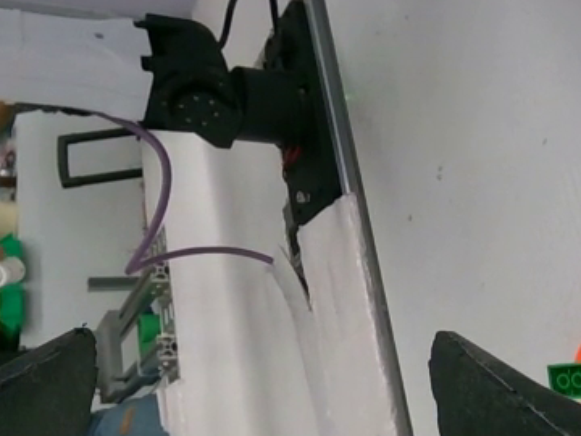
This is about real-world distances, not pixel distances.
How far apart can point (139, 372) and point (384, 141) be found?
72.9cm

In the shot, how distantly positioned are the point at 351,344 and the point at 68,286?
207.9 cm

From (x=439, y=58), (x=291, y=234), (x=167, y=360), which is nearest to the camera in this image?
(x=439, y=58)

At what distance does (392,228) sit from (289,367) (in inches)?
8.50

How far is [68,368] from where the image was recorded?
12.7 centimetres

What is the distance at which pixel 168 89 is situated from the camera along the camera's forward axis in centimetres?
47.2

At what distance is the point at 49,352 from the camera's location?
0.400ft

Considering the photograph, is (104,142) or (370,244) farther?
(104,142)

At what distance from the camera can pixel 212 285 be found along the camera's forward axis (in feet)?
2.62

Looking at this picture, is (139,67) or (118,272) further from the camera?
(118,272)

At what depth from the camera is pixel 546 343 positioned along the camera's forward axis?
32.4cm

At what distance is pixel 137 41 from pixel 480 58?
0.24 m

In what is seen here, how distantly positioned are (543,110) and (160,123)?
0.909 ft

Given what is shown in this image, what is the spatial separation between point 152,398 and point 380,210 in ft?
2.44

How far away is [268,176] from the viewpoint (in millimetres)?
655

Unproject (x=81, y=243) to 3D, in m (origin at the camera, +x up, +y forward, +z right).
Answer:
(-0.098, 2.424, -0.803)

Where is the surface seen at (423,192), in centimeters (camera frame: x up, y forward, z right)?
(1.6, 42.2, 8.8)

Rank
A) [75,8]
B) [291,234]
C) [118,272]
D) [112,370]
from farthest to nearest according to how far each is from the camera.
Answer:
[118,272] → [112,370] → [75,8] → [291,234]

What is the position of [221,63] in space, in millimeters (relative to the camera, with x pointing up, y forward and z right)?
(118, 497, -53)

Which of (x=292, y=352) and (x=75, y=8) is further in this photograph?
(x=75, y=8)

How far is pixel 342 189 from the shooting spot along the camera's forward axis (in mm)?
502

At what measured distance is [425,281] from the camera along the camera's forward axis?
0.42 m

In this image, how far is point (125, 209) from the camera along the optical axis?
2.50 meters
